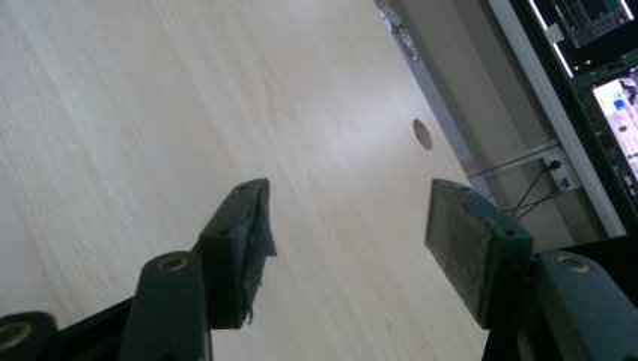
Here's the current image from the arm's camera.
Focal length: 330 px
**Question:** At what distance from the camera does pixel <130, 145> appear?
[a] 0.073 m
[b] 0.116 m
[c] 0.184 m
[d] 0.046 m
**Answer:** c

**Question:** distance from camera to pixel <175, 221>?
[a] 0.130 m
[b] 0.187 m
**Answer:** b

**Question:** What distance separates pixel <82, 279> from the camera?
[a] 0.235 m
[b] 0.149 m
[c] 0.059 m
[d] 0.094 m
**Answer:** b

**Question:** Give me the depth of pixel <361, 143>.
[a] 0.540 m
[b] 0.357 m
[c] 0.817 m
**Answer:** b

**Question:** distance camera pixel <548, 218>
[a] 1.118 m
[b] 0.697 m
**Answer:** a

